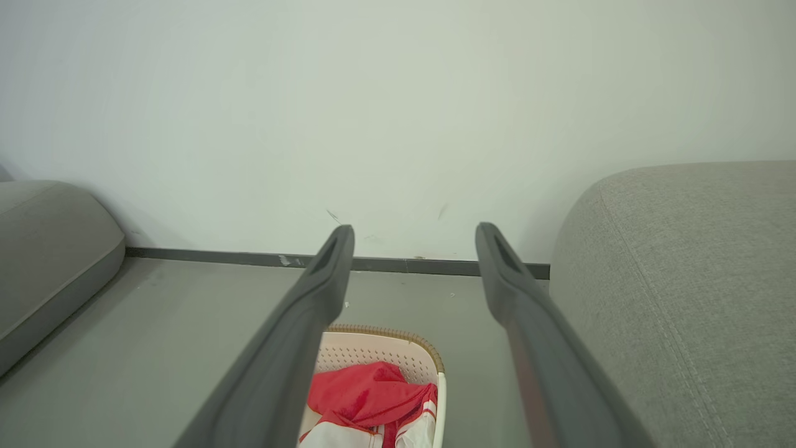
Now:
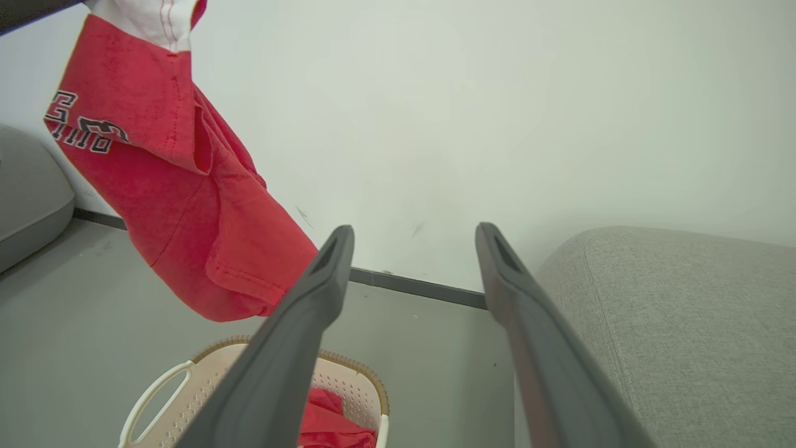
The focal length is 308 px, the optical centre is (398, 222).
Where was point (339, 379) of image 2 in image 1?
[393, 352]
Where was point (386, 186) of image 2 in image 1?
[406, 175]
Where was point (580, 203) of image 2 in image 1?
[592, 157]
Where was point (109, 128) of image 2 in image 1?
moved
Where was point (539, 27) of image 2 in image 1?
[523, 1]
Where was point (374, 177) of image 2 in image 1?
[393, 168]
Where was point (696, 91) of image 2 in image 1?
[682, 30]
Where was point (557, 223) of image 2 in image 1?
[573, 181]
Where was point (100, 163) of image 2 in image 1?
moved
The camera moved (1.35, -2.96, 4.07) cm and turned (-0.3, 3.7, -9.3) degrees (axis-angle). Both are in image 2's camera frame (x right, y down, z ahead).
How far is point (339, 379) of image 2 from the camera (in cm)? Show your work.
Same point in image 1: (393, 352)
Lens distortion: small
Without the rotation = (393, 352) rotated by (0.3, -3.7, 9.3) degrees = (352, 347)
Disparity in y = 347 - 379 = -32 px
Pixels from centre = 347 - 222 = 125 px
Depth = (focal length * move down - pixels from centre * move ahead) / disparity = (308 * (-2.96) - 125 * 4.07) / (-32) = (-911.68 - 508.75) / (-32) = -1420.43 / (-32) = 44.4 cm
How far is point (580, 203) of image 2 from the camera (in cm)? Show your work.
Same point in image 1: (592, 157)
Lens distortion: small
Without the rotation = (592, 157) rotated by (0.3, -3.7, 9.3) degrees = (573, 187)
Disparity in y = 187 - 203 = -16 px
Pixels from centre = 187 - 222 = -35 px
Depth = (focal length * move down - pixels from centre * move ahead) / disparity = (308 * (-2.96) - (-35) * 4.07) / (-16) = (-911.68 - (-142.45)) / (-16) = -769.23 / (-16) = 48.1 cm
